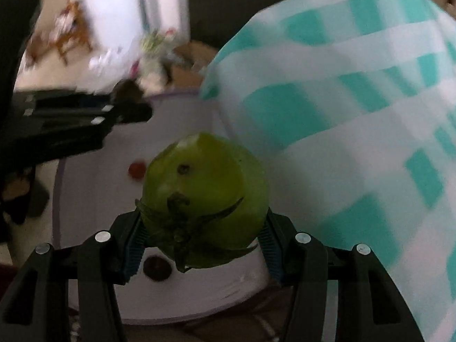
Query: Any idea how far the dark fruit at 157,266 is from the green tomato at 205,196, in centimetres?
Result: Approx. 26.1 cm
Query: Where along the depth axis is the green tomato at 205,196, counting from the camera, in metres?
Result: Approx. 0.079 m
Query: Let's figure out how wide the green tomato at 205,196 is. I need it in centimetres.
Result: Approx. 5.8 cm
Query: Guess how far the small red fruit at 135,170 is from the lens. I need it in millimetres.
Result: Approx. 378 mm
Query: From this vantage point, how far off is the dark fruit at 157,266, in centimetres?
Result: Approx. 27.3 cm
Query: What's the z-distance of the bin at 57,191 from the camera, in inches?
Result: Approx. 11.9 in
